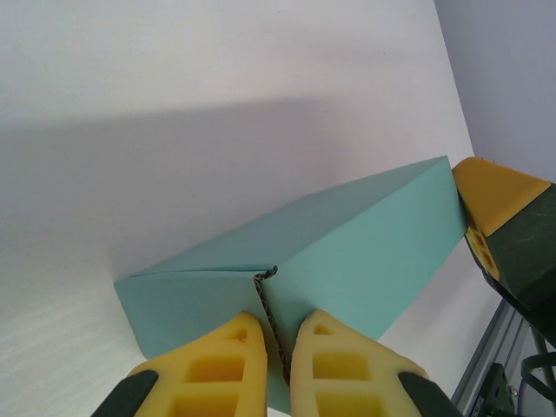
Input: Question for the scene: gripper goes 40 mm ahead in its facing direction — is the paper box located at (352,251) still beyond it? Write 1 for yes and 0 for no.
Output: 0
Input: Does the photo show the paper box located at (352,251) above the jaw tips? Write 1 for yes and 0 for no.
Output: 1
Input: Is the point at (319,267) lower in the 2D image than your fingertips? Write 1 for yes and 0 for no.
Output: 0
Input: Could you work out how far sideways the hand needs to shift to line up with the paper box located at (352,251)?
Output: 2.2 cm to the right
